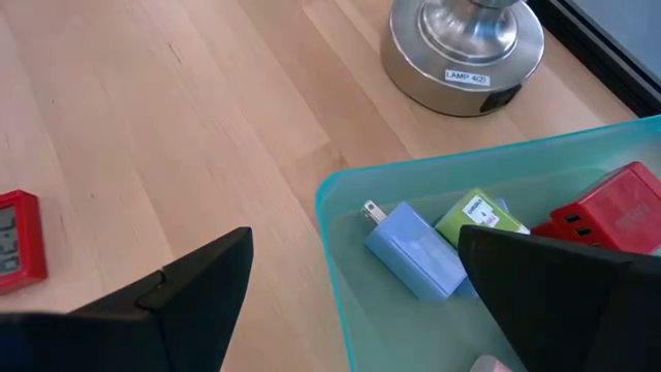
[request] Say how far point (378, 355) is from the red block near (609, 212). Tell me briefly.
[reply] 6.4 inches
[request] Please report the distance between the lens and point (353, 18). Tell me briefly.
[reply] Close to 12.4 inches.
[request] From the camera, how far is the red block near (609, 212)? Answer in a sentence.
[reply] It's about 7.7 inches away.
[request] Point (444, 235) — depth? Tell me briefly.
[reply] 7.7 inches from the camera.
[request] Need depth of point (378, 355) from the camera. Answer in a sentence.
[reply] It's roughly 8.4 inches from the lens.
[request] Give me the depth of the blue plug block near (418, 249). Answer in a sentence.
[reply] I'd estimate 7.6 inches.
